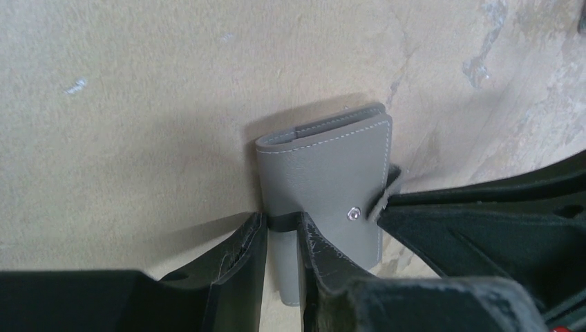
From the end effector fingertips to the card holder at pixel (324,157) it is 37 mm.
